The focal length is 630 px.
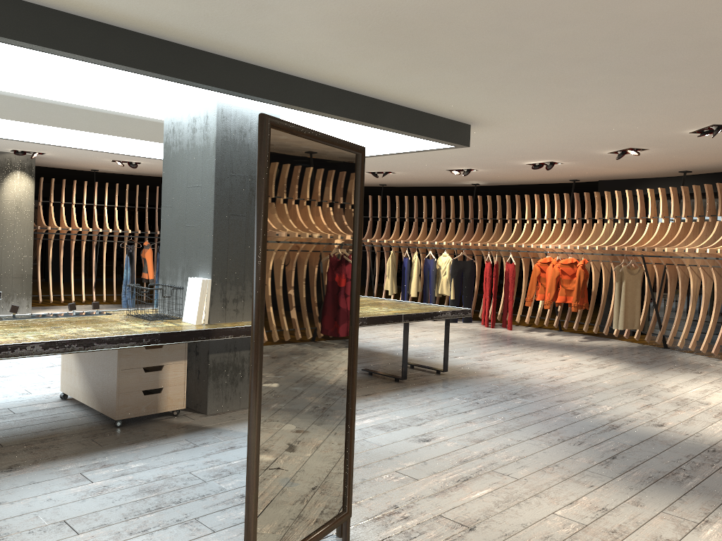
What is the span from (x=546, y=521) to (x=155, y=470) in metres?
2.29

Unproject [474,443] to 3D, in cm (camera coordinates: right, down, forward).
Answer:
(83, 135, 459)

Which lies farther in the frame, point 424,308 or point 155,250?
point 155,250

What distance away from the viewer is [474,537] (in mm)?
3086

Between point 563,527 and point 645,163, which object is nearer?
point 563,527

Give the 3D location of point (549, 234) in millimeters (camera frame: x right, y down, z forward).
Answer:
(3542, -480, 11741)

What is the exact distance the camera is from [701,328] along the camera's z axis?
9.16 meters

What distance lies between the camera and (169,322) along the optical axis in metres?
5.01

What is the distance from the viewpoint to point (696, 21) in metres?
3.57

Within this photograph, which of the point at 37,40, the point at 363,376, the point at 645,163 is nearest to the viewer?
the point at 37,40

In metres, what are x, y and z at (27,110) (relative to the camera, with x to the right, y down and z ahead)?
(-3.36, -1.50, 6.31)

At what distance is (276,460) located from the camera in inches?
97.1

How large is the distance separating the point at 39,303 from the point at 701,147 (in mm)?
12048

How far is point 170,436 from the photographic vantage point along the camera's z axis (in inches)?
177

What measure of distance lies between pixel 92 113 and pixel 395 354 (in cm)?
464

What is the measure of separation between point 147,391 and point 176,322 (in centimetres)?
81

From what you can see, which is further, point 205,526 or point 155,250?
point 155,250

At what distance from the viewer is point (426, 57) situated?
4441 millimetres

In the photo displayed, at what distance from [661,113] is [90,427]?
563 centimetres

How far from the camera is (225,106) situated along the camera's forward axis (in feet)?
16.6

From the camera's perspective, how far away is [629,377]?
24.0 feet

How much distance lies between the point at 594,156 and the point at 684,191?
1.91 m

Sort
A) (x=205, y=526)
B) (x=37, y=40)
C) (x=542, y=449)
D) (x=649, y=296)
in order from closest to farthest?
(x=205, y=526)
(x=37, y=40)
(x=542, y=449)
(x=649, y=296)
